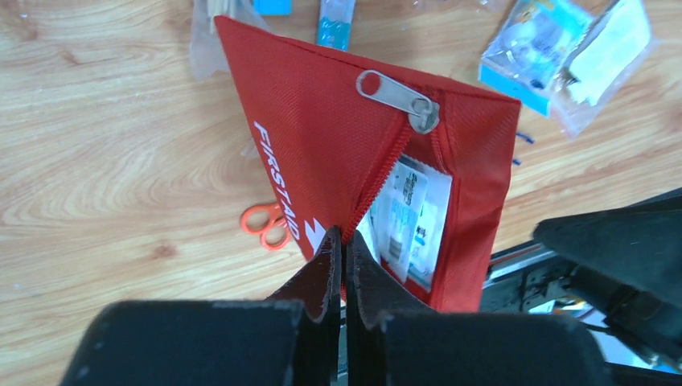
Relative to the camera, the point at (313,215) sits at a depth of 15.2 cm.
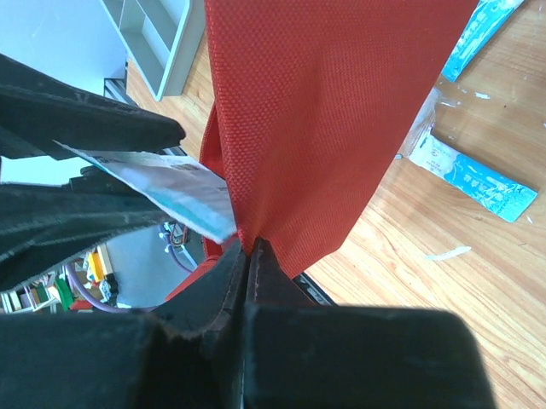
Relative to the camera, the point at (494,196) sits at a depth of 22.6 cm.
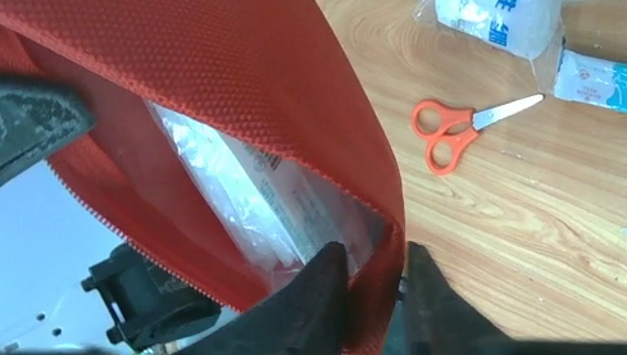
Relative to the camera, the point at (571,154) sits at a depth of 25.5 cm.
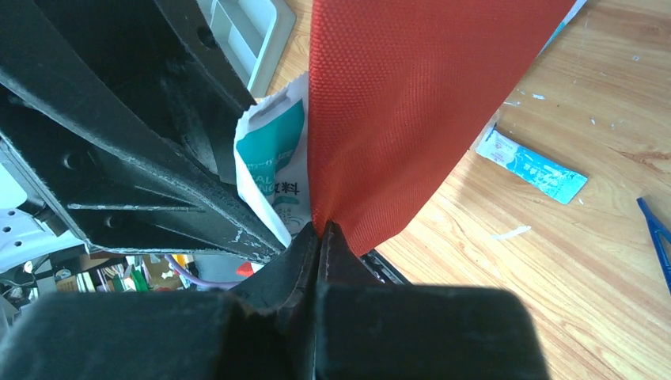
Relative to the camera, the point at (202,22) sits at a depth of 12.8 cm.
